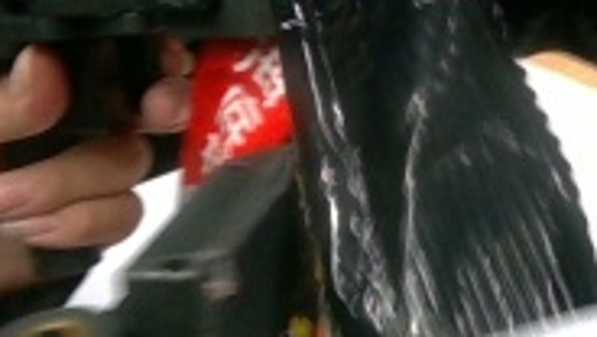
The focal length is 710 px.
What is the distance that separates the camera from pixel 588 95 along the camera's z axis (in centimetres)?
60.2

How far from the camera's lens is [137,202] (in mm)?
267

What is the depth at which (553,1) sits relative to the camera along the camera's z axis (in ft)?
5.379

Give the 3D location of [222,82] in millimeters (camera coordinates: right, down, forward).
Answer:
(-20, -24, 207)

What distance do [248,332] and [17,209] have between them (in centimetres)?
18.0

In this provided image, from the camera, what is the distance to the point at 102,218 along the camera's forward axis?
256mm

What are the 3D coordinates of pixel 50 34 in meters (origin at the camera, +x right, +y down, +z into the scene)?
(-0.065, -0.036, 0.205)

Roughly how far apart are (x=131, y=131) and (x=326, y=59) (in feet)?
0.481

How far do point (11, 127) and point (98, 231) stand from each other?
0.047m

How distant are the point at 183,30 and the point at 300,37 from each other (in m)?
0.080

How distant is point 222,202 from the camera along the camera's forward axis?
0.086 m

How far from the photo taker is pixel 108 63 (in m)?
0.232

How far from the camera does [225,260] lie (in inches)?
2.92

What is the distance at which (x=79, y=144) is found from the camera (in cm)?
24.9

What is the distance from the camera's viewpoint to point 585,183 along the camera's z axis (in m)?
0.497

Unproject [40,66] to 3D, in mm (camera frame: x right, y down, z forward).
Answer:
(-70, -28, 213)
